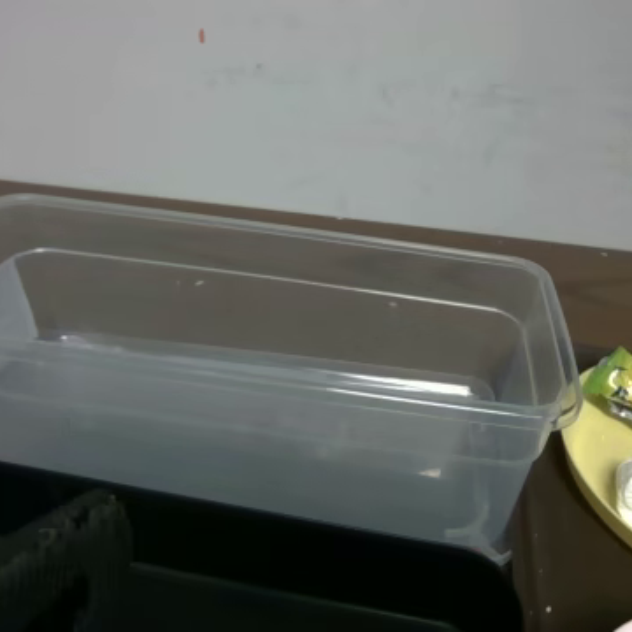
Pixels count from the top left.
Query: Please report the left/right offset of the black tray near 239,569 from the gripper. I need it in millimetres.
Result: Left 64 mm.
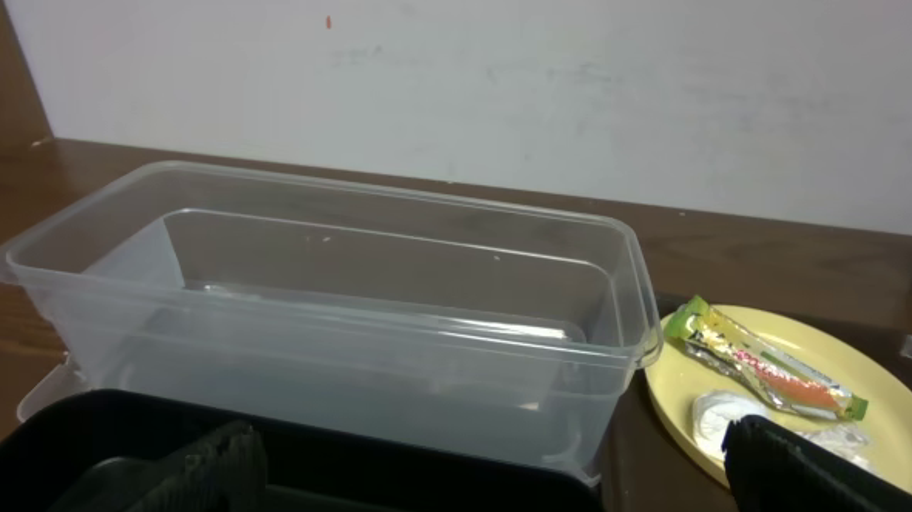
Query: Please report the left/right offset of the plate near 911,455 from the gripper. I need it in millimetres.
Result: Right 257 mm.
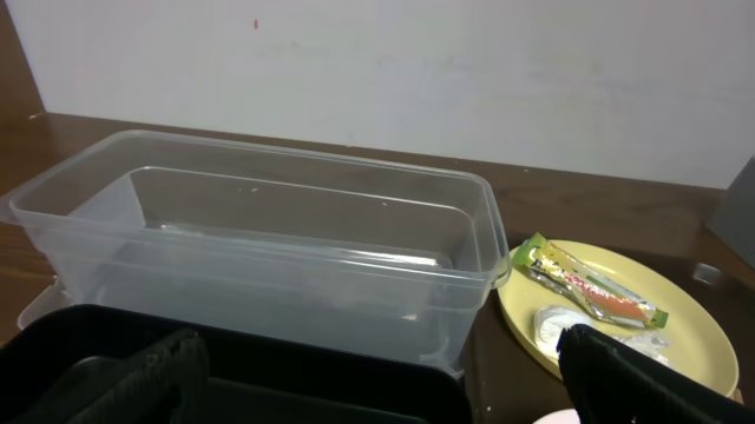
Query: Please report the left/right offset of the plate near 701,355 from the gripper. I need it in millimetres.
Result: Right 257 mm.
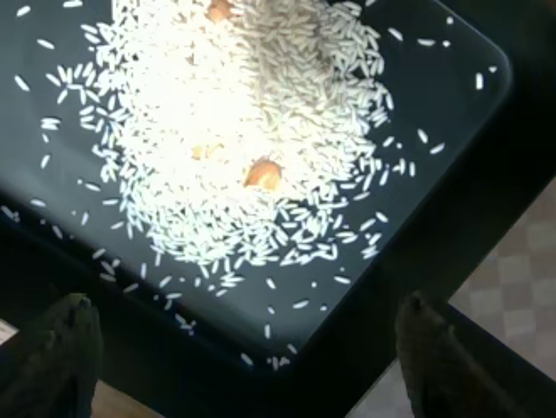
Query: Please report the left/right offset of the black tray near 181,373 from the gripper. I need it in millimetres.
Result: Left 24 mm.
